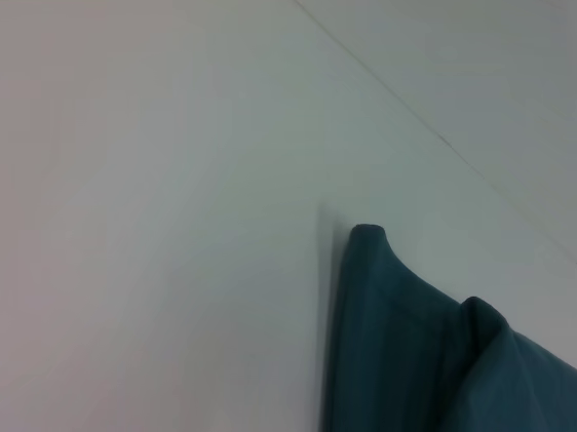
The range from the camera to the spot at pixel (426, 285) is 27 cm.
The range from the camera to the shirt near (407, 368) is 25 cm.
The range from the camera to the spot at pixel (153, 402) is 18 cm.
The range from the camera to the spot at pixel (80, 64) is 21 cm.
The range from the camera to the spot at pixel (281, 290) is 23 cm.
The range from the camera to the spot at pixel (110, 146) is 20 cm.
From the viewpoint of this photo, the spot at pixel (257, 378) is 20 cm away.
